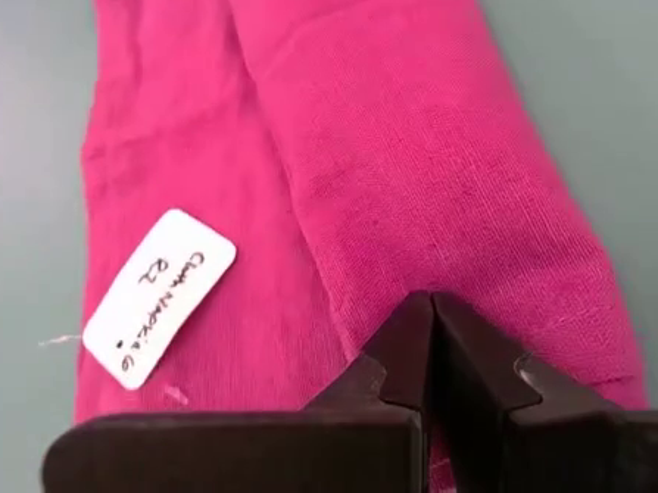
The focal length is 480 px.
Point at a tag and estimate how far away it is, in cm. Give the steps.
Pixel: (181, 258)
Edges: (103, 365), (205, 227)
Size in pixels = √((205 − 103)² + (365 − 227)²) = 172 px
Physical size ≈ 5.0 cm
Depth = focal length × physical size ÷ size in pixels = 480 × 5.0 ÷ 172 = 14.0 cm
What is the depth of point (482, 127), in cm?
12.1
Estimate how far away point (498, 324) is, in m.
0.10
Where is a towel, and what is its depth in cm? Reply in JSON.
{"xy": [309, 116], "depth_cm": 13.5}
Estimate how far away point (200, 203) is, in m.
0.15
